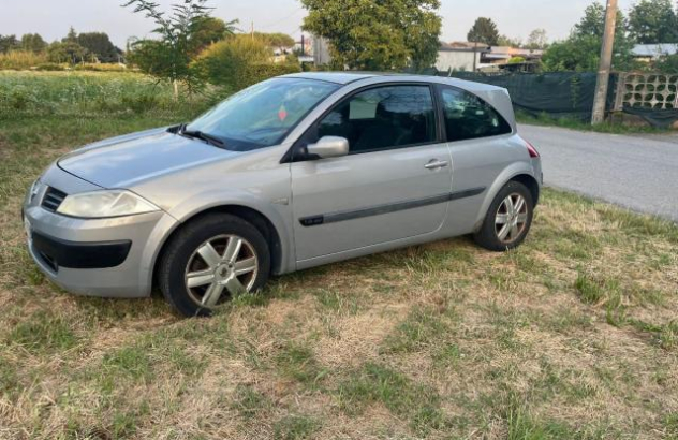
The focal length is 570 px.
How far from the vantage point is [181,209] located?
10.3ft

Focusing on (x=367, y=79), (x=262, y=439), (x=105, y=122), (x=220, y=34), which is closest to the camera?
(x=262, y=439)

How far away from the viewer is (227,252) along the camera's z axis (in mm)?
3379

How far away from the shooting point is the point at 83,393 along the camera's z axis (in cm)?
258

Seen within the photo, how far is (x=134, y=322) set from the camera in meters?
3.35

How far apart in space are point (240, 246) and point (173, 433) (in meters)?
1.26

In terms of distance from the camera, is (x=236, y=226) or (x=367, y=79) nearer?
(x=236, y=226)

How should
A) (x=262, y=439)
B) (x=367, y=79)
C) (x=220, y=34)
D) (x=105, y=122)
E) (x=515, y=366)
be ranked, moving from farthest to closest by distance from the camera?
1. (x=220, y=34)
2. (x=105, y=122)
3. (x=367, y=79)
4. (x=515, y=366)
5. (x=262, y=439)

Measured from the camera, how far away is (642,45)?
4291 centimetres

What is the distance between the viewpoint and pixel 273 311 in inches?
139

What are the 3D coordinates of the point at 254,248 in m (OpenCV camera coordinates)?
(-0.52, 0.17, 3.46)

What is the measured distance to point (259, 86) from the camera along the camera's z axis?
4.58 m

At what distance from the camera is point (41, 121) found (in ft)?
36.6

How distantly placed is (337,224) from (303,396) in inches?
51.7

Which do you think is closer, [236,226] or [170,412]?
[170,412]

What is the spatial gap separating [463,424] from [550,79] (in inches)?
695

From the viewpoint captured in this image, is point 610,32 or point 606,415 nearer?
point 606,415

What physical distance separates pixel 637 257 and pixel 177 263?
387 centimetres

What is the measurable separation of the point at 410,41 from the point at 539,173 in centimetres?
2651

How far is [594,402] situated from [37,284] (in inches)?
134

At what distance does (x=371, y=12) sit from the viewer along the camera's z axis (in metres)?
28.8

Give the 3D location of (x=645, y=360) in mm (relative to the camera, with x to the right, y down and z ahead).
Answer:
(1739, 795, 3211)

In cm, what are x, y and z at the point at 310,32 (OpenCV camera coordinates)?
(-152, -999, 3017)
